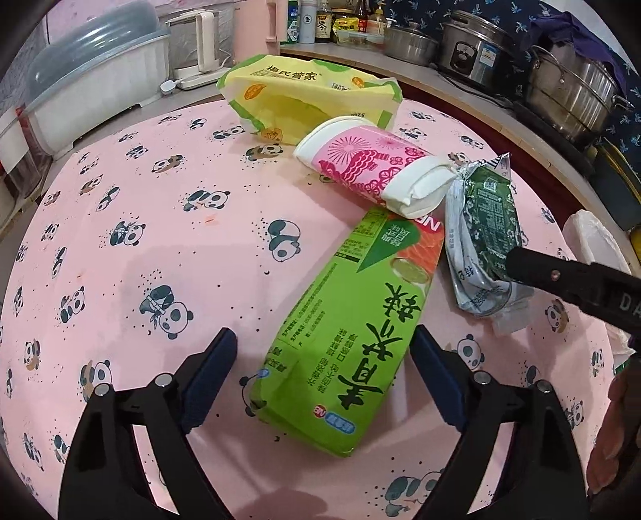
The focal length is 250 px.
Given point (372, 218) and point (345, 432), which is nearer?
point (345, 432)

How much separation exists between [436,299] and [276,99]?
19.5 cm

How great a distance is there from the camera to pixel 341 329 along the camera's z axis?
10.4cm

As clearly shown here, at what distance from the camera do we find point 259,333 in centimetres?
11.9

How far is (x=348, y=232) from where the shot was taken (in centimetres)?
16.2

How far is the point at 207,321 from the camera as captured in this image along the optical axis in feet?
0.388

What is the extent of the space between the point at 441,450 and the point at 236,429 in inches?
4.04

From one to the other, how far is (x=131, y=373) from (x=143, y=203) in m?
0.139

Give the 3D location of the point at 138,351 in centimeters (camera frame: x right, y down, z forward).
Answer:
(-10.2, 5.1, 10.3)

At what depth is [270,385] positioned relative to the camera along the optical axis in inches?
3.32

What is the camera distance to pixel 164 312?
11.8cm

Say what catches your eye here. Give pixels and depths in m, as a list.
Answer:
- pink paper cup (372, 168): 0.129 m
- panda tablecloth (160, 239): 0.146 m
- yellow snack bag (304, 95): 0.155 m
- green tea carton (353, 327): 0.105 m

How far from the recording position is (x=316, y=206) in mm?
173

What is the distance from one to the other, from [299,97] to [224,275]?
0.141m

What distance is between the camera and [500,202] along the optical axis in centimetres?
13.3

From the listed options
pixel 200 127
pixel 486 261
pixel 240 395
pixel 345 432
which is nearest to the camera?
pixel 345 432

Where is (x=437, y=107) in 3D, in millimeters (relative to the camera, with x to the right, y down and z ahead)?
(238, -313, 392)

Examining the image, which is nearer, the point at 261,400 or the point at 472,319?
the point at 261,400
